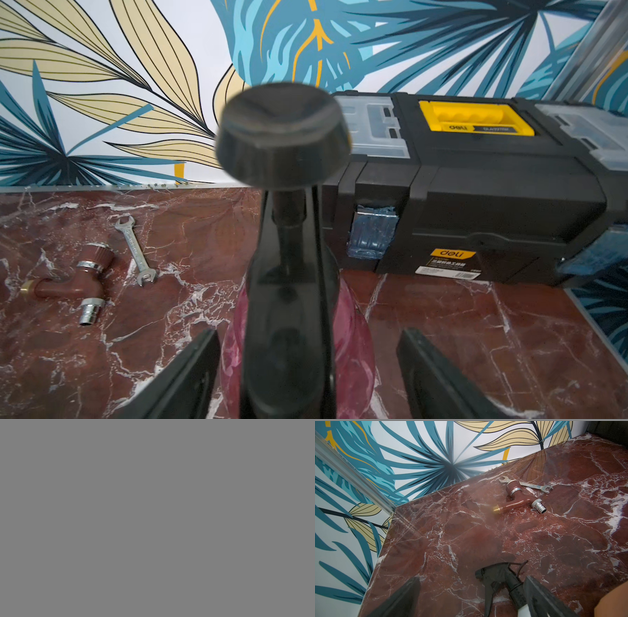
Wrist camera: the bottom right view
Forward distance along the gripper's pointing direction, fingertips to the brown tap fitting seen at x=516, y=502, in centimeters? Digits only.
19.2
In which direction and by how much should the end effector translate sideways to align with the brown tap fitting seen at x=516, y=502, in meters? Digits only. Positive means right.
0.111
